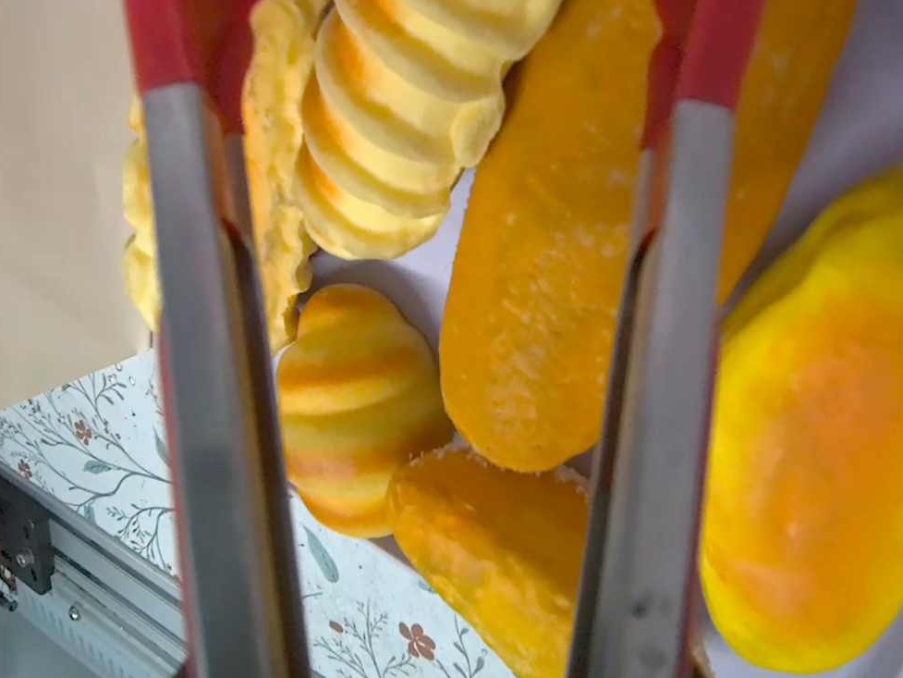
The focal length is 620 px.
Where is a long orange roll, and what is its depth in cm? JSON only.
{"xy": [549, 255], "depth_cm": 14.1}
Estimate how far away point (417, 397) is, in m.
0.216
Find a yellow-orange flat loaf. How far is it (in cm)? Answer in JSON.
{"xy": [856, 410], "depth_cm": 13.4}
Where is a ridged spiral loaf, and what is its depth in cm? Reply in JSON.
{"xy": [452, 6], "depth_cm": 12.4}
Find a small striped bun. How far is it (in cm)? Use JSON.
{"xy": [357, 400], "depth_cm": 20.8}
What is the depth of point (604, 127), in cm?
13.0
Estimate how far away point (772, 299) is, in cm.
14.3
